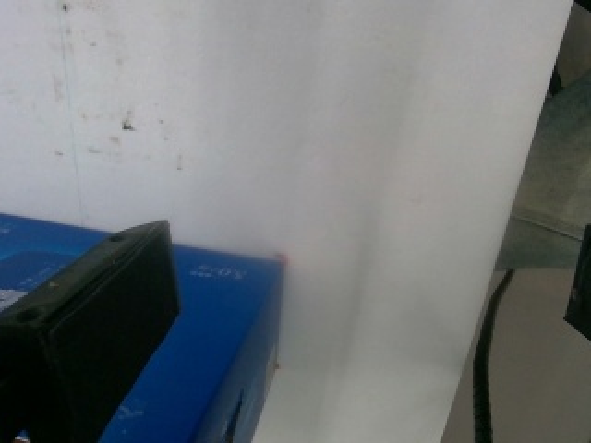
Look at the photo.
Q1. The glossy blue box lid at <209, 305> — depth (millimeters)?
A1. 231 millimeters

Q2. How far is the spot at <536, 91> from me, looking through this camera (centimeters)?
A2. 21.5 centimeters

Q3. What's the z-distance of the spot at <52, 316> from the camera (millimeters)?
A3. 61 millimeters

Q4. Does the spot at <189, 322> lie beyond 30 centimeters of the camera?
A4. no

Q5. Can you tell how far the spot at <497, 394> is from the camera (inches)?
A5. 38.6 inches

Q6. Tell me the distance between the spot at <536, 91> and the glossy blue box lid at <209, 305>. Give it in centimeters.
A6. 22.2 centimeters

